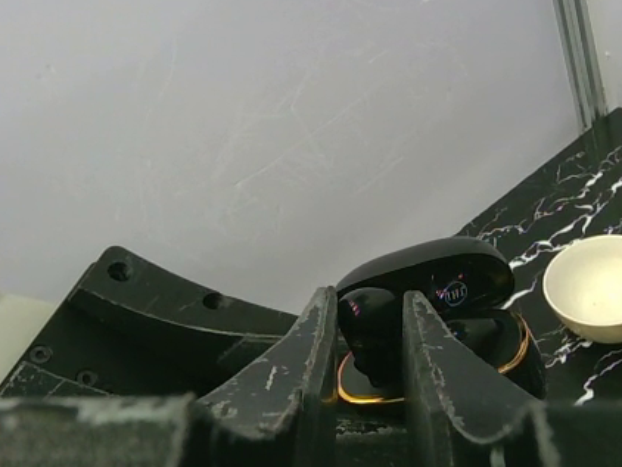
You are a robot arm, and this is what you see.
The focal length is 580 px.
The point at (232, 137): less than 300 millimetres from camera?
No
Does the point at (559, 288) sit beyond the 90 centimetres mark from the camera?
No
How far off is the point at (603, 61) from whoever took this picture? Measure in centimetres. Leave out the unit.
75.9
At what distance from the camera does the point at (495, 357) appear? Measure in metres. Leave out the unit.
0.138
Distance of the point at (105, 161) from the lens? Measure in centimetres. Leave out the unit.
59.3
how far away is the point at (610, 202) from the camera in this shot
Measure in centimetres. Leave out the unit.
66.7
